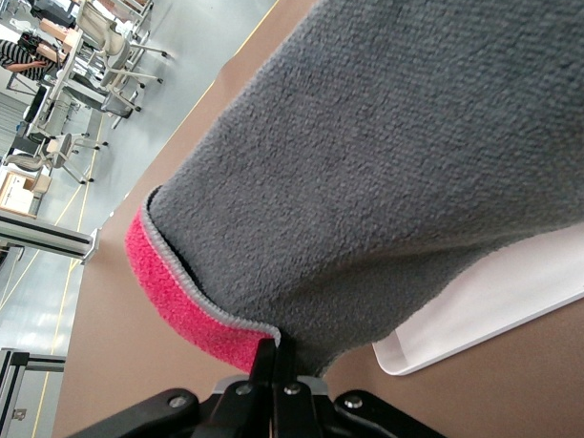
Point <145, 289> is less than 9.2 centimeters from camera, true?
no
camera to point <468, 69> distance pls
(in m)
Roughly 0.092 meters.
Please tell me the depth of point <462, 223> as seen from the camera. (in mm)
It's about 107 millimeters away.
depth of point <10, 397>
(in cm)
101.8 centimeters or so.
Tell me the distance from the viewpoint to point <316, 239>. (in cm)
About 12.2 centimeters.
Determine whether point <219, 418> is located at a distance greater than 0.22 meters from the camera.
no
